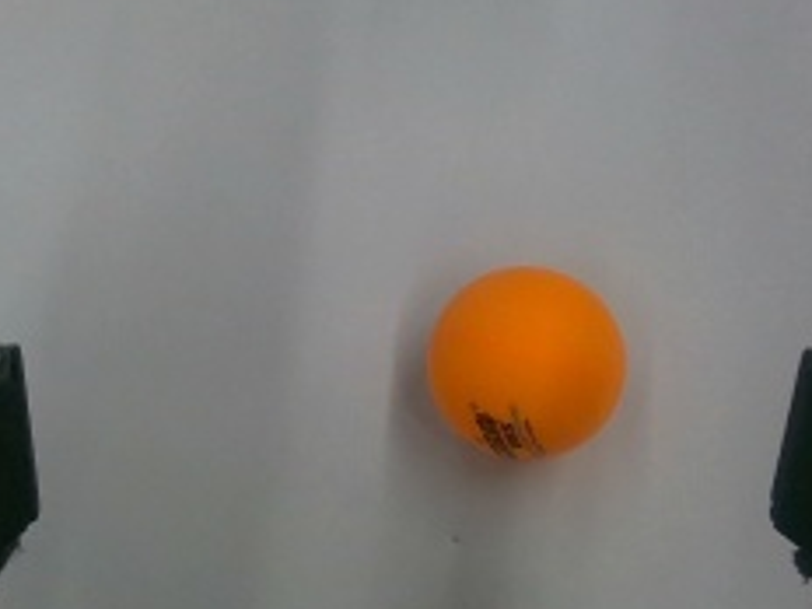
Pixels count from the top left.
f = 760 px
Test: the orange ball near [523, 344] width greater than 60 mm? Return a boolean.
false
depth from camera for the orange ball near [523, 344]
14.8 cm
